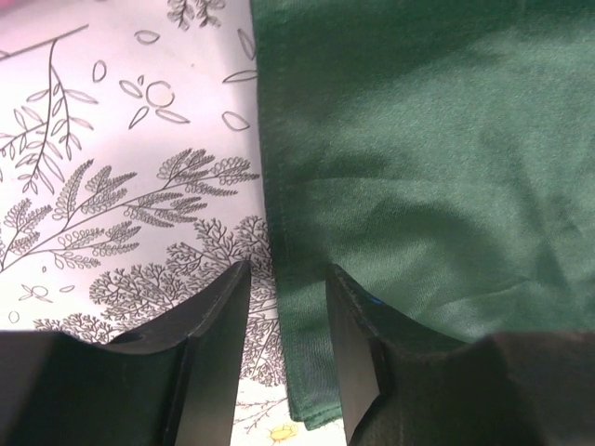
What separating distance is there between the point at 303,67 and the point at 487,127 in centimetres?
7.0

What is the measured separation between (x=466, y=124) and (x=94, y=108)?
0.12 m

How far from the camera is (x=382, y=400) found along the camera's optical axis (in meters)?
0.06

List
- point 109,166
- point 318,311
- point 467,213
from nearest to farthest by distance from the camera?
1. point 109,166
2. point 467,213
3. point 318,311

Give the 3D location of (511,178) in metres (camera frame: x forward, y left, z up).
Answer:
(0.140, -0.086, 0.018)

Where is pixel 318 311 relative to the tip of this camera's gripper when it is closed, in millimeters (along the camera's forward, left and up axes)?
(18, -14, -21)

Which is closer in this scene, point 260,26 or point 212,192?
point 260,26

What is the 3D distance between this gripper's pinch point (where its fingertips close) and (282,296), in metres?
0.02

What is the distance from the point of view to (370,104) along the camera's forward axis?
119 millimetres

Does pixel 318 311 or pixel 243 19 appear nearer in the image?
pixel 243 19

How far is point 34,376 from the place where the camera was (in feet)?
0.10

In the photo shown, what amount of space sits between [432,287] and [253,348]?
3.54 inches

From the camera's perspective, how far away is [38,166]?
11.9 centimetres

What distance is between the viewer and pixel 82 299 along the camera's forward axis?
15.1cm

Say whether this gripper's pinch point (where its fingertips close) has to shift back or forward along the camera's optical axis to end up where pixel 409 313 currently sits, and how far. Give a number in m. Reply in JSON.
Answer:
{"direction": "forward", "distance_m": 0.024}

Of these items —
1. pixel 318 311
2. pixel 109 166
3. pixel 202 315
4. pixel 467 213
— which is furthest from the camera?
pixel 318 311

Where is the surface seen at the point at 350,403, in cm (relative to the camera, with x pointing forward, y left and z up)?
(8.8, -1.5, -4.3)

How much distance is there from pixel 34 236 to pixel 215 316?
9.0cm

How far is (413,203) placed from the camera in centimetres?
14.1

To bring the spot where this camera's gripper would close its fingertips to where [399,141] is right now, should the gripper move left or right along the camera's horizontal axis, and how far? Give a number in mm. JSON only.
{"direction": "right", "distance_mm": 40}

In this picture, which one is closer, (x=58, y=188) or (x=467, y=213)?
(x=58, y=188)

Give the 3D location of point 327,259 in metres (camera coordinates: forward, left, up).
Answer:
(0.152, -0.016, -0.014)

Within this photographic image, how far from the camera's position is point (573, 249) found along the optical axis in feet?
0.54

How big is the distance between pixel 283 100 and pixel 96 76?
5.6 centimetres

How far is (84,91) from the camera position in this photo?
10.9 centimetres

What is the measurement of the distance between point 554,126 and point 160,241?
0.497 feet

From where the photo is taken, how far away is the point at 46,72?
0.344 ft
